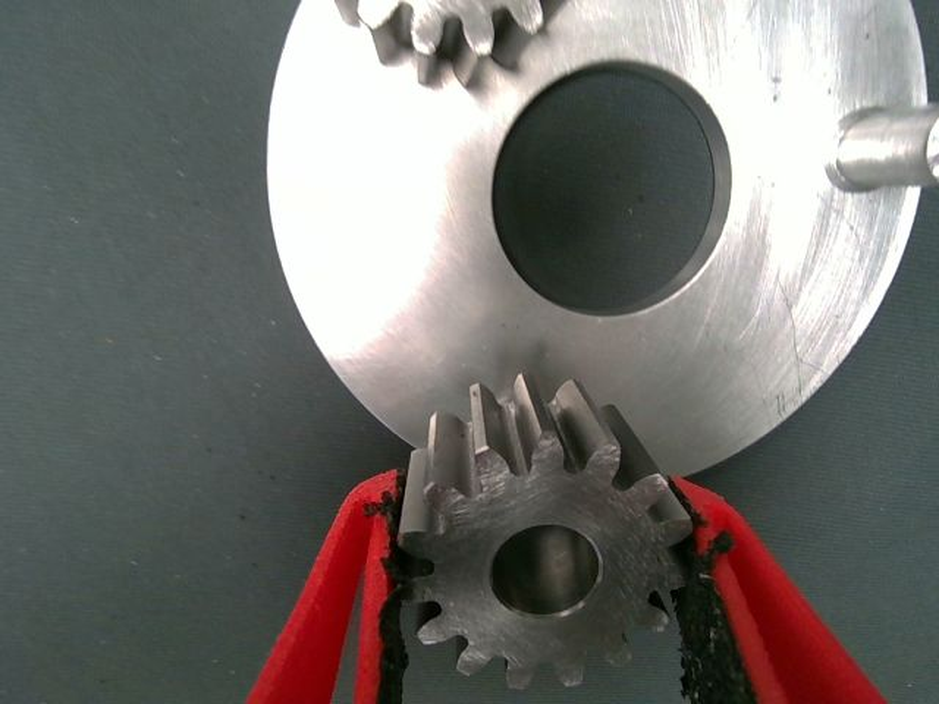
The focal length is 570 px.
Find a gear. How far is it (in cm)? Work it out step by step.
Location: (543, 514)
Edges: (403, 515), (670, 551)
Apparent size = √((670 − 403)² + (551 − 515)²) = 269 px
Physical size ≈ 3.7 cm
Distance from the camera = focal length × physical size / apparent size = 570 × 3.7 / 269 = 7.8 cm
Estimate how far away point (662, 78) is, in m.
0.113
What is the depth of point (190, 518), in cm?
13.3
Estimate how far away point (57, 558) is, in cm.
13.2
